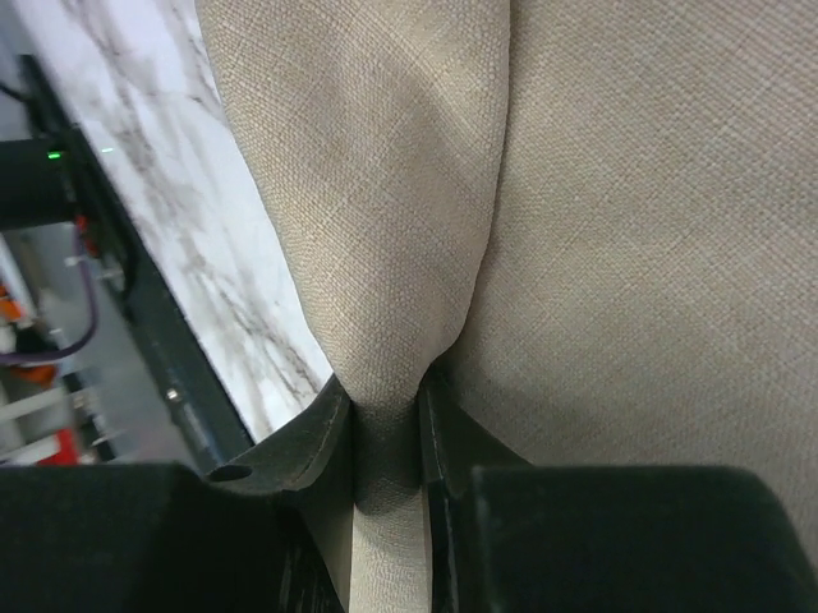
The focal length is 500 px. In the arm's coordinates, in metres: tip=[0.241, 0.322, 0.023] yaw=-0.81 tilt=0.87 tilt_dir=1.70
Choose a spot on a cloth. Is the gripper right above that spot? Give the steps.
Cloth: at (555, 197)
Going straight down, the gripper lands at: (418, 361)
Gap right in the image ≈ 0.042 m
Gap up in the image ≈ 0.056 m
Image right, in the arm's axes = (cos(yaw), sin(yaw)) = (cos(-0.81), sin(-0.81)) = (0.689, -0.724)
Image up, in the arm's axes = (-sin(yaw), cos(yaw)) = (0.724, 0.689)
Move = gap right × image right + gap up × image up = 0.042 × (0.689, -0.724) + 0.056 × (0.724, 0.689) = (0.069, 0.008) m
Goal = tip + move = (0.241, 0.322) + (0.069, 0.008) = (0.310, 0.330) m
Distance to move = √(0.069² + 0.008²) = 0.069 m
Lined up (within 0.02 m)? 0.069 ≥ 0.02, so no
